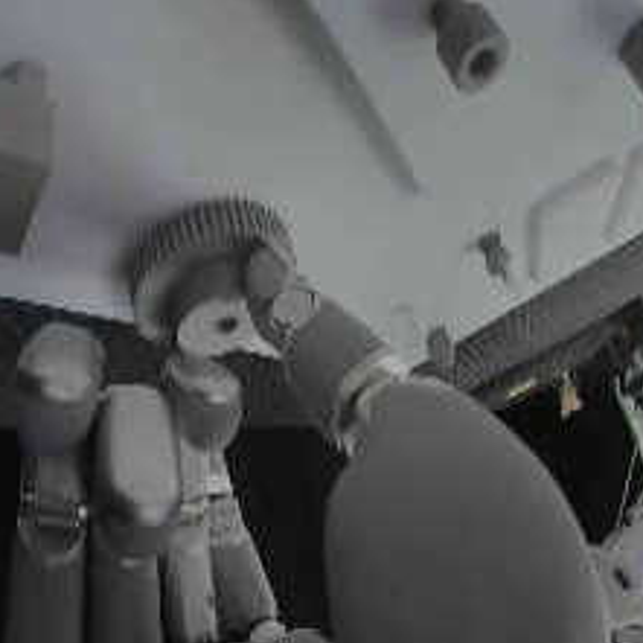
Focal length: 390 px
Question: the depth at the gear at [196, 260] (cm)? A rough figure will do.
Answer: 12 centimetres.

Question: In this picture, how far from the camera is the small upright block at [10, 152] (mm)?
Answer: 53 millimetres.

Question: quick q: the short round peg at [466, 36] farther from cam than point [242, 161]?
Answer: No.

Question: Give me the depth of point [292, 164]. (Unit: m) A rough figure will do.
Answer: 0.12 metres.

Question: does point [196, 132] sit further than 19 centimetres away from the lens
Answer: No.

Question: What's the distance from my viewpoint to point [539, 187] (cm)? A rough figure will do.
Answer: 18 centimetres.

